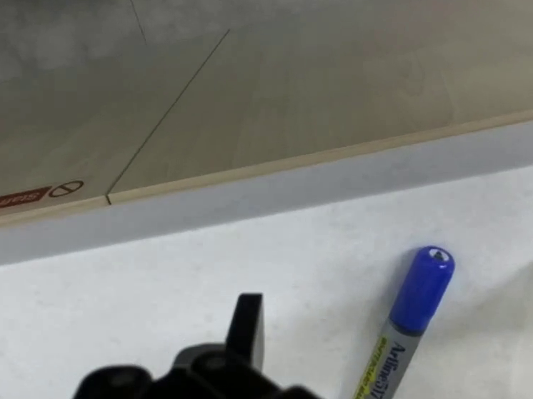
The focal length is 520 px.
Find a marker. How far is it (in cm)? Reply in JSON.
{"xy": [431, 271], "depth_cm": 21.9}
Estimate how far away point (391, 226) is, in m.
0.22
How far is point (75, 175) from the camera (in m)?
0.36
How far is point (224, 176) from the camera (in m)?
0.30
